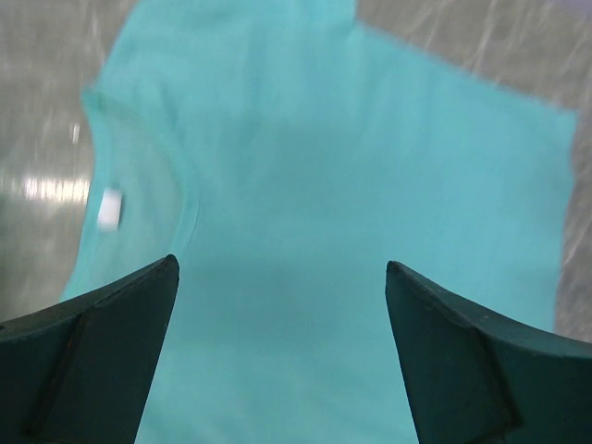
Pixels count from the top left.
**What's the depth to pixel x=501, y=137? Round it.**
~47 centimetres

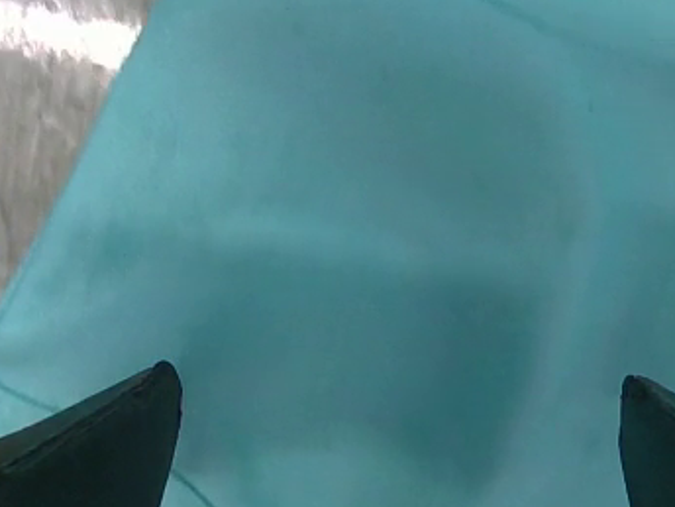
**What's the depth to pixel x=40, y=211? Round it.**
~17 centimetres

